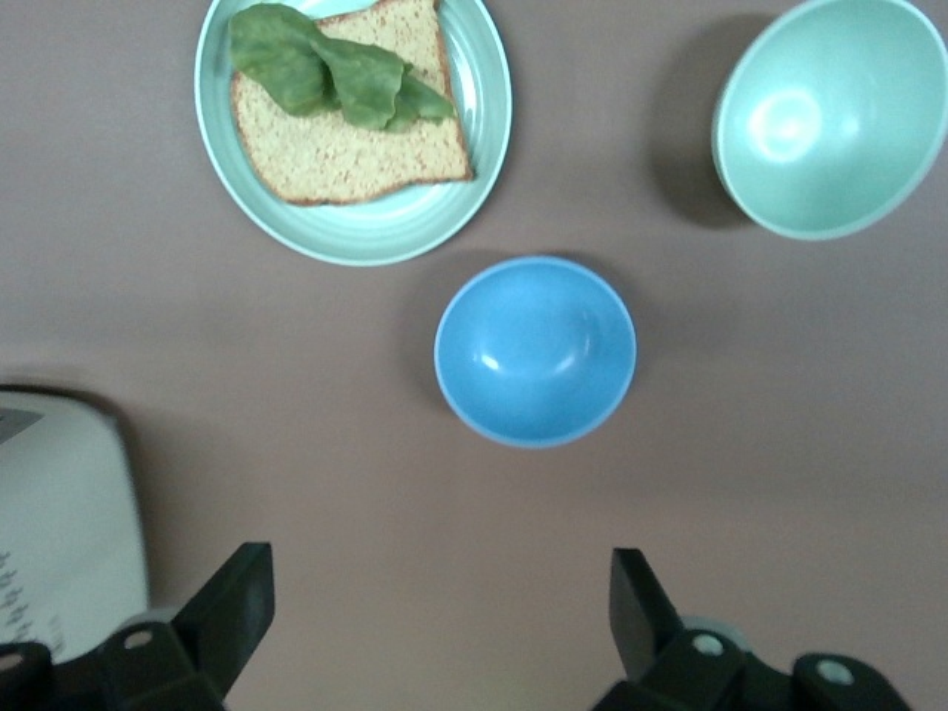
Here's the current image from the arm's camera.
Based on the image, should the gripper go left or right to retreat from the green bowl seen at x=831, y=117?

left

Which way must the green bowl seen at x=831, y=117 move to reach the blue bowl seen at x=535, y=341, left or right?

left

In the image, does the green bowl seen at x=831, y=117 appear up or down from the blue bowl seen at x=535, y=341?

up

